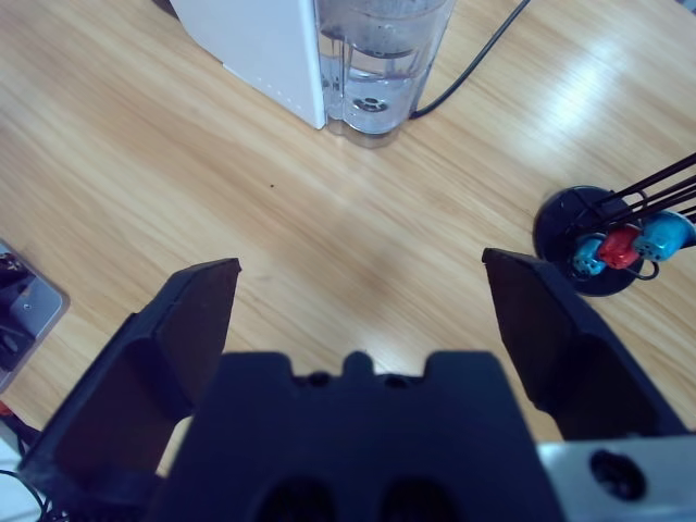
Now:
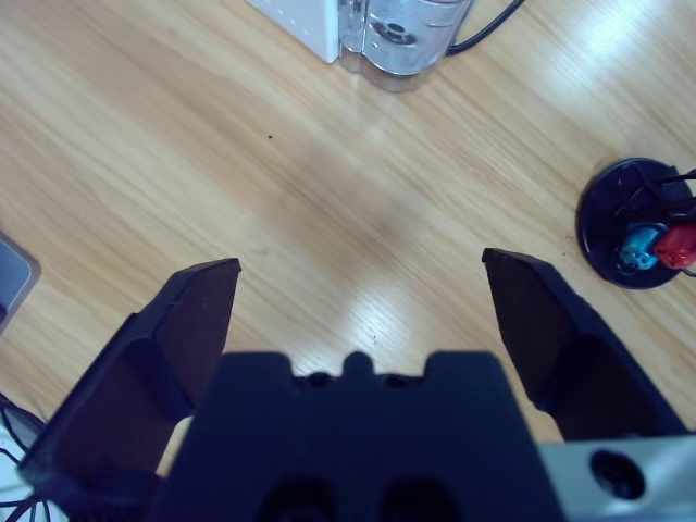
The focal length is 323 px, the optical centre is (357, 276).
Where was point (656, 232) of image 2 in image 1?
[600, 241]
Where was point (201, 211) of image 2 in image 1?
[214, 247]
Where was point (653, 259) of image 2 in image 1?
[600, 264]
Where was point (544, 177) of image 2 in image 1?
[501, 207]
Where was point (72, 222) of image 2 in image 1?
[102, 260]
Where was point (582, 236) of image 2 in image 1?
[540, 252]
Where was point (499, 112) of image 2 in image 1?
[458, 158]
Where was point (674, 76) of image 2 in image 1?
[603, 120]
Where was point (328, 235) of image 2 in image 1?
[322, 262]
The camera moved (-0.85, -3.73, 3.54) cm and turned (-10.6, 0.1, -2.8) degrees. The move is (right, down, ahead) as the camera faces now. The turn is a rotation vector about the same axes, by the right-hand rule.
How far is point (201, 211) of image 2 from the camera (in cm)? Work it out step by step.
In image 1: (214, 247)
Lens distortion: small
With the camera's turn undone = (214, 247) rotated by (10.6, -0.1, 2.8) degrees = (211, 178)
Shift in y = 178 − 211 = -33 px
Pixels from centre = 178 − 276 = -98 px
Depth = (focal length × move down − pixels from centre × move ahead) / shift = (323 × (-3.73) − (-98) × 3.54) / (-33) = (-1204.79 − (-346.92)) / (-33) = -857.87 / (-33) = 26.0 cm
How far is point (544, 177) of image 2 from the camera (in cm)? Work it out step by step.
In image 1: (501, 207)
Lens distortion: small
With the camera's turn undone = (501, 207) rotated by (10.6, -0.1, 2.8) degrees = (513, 149)
Shift in x = 513 − 544 = -31 px
Pixels from centre = 513 − 357 = 156 px
Depth = (focal length × move right − pixels from centre × move ahead) / shift = (323 × (-0.85) − 156 × 3.54) / (-31) = (-274.55 − 552.24) / (-31) = -826.79 / (-31) = 26.7 cm
